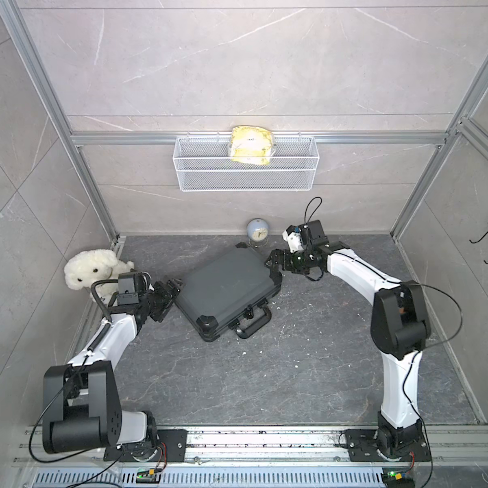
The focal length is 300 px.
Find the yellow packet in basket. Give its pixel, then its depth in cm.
(250, 145), 87.7 cm
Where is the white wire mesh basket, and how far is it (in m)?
(197, 166), 0.906 m
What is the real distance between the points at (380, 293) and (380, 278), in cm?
5.2
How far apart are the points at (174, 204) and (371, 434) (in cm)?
97.7
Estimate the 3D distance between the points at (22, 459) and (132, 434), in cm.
39.5
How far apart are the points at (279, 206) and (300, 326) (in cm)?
47.9
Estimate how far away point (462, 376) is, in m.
0.917
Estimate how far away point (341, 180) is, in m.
1.076
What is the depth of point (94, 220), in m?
1.148
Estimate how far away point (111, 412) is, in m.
0.443
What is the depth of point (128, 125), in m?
0.921
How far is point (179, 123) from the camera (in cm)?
91.7
